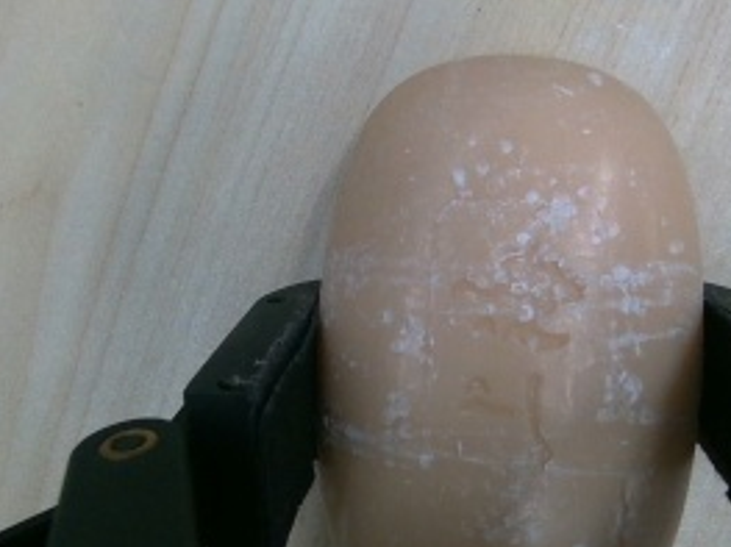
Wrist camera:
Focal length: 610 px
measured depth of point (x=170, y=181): 11.8 cm.
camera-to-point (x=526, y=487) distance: 6.9 cm.
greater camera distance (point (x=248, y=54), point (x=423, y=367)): Point (x=248, y=54).
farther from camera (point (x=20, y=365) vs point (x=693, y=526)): Point (x=20, y=365).
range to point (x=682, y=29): 10.3 cm.
